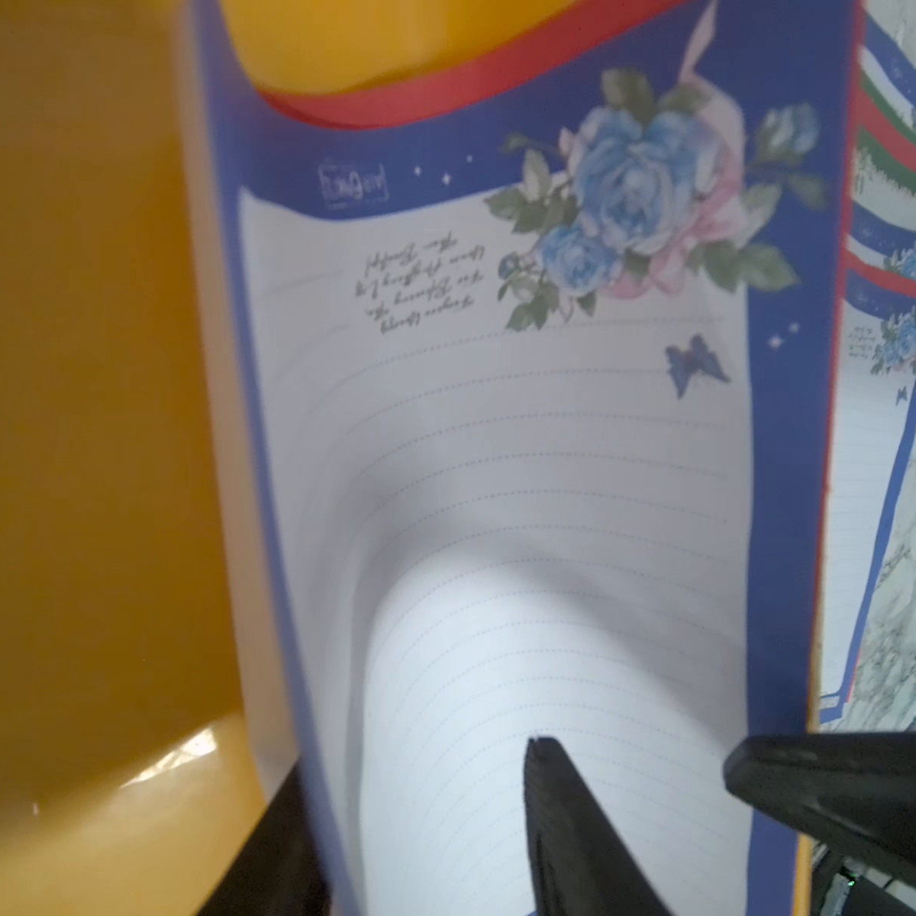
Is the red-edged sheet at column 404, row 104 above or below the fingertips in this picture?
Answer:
above
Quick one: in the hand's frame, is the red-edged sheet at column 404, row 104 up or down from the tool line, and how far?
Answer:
up: 10.2 cm
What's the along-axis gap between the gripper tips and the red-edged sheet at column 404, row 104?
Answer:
6.1 cm
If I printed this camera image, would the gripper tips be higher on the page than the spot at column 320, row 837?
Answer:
yes
